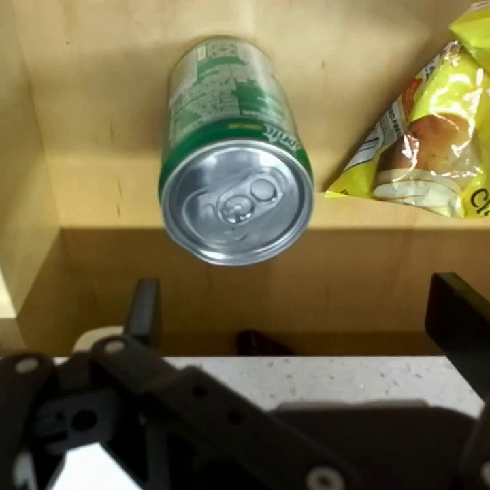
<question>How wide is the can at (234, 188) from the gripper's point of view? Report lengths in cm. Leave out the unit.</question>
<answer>4.9</answer>
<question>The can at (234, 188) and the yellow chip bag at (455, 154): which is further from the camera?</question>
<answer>yellow chip bag</answer>
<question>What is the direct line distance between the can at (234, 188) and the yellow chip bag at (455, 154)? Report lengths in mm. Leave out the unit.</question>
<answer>117</answer>
